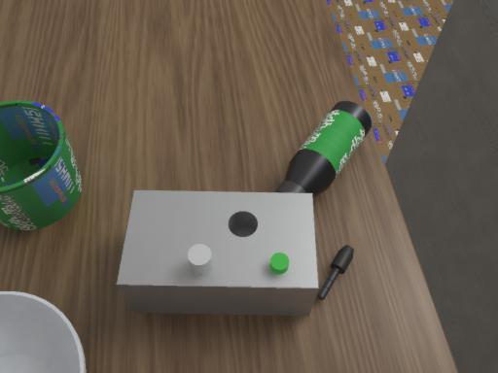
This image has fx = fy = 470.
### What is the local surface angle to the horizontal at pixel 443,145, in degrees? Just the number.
90

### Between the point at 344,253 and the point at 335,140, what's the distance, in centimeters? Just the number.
10

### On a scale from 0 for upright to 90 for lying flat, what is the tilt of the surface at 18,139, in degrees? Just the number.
6

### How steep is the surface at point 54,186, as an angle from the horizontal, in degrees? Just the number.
86

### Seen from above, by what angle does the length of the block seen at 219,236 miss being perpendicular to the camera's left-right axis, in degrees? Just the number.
89

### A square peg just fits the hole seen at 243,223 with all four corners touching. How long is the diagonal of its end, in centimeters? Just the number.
2

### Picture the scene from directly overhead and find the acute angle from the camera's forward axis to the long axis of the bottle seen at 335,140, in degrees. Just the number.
34

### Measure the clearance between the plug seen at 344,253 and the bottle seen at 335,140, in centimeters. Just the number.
4

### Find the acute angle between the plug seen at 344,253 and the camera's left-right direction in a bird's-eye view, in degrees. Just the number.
57

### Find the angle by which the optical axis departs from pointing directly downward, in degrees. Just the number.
33

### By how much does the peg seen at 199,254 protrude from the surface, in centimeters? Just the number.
2

